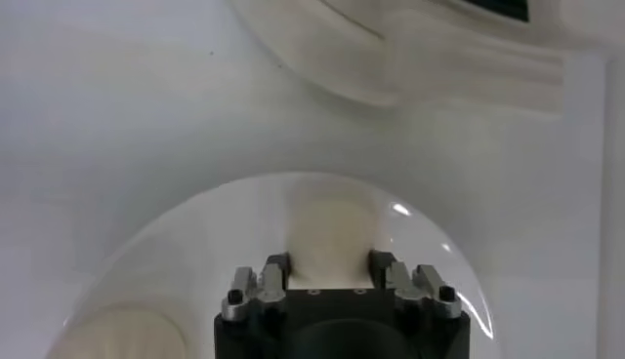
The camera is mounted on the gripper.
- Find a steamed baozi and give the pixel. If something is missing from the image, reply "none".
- (332,228)
